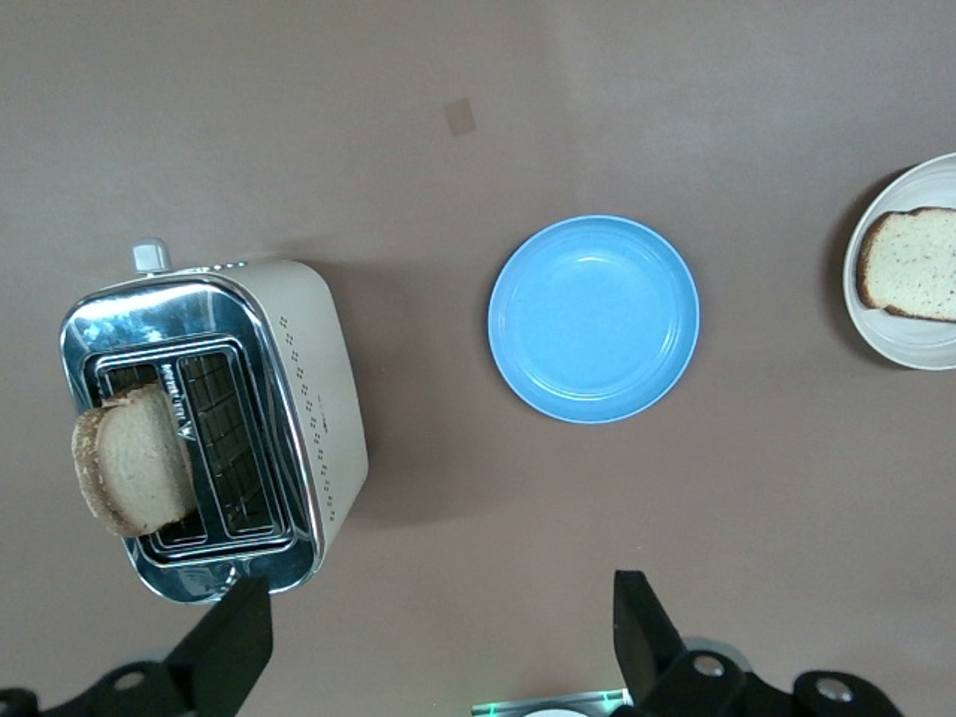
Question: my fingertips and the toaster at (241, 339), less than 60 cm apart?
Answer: Yes

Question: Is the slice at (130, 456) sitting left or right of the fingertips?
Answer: Left, as far as I can tell.

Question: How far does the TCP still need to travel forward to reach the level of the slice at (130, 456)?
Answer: Estimated 224 mm.

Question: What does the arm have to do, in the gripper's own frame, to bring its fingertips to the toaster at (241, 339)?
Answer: It's 155 mm to the left, 59 mm up and 234 mm forward.

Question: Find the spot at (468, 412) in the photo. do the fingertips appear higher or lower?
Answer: The fingertips are lower in the photo.

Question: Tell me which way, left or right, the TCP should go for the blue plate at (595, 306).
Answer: I'd say right.

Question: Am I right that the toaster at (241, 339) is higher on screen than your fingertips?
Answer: Yes.

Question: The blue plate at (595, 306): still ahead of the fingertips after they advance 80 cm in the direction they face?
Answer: No

